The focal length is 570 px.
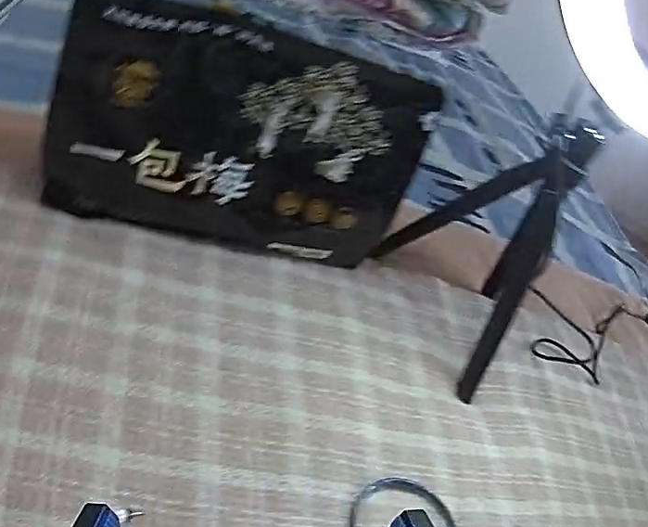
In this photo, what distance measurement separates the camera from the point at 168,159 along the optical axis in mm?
333

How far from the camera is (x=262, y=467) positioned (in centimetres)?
26.9

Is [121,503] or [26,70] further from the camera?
[26,70]

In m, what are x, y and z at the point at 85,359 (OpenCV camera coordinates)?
(-0.120, 0.046, 0.268)

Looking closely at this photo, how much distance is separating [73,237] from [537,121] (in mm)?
1084

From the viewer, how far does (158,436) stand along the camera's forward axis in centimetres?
25.5

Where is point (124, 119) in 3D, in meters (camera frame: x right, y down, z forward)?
(-0.112, -0.087, 0.313)

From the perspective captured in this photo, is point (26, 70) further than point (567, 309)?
No

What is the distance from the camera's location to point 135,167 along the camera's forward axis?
12.93 inches

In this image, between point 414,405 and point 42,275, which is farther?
point 414,405

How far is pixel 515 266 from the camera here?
1.222 ft

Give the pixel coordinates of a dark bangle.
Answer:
(353, 518)

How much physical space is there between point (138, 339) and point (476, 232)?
37.2 centimetres

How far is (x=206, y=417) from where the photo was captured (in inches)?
10.88

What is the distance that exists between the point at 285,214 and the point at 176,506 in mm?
201

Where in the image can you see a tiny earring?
(133, 517)

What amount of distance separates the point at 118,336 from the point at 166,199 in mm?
98

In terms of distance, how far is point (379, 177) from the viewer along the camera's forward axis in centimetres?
37.9

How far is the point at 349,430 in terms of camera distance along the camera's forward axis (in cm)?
31.1
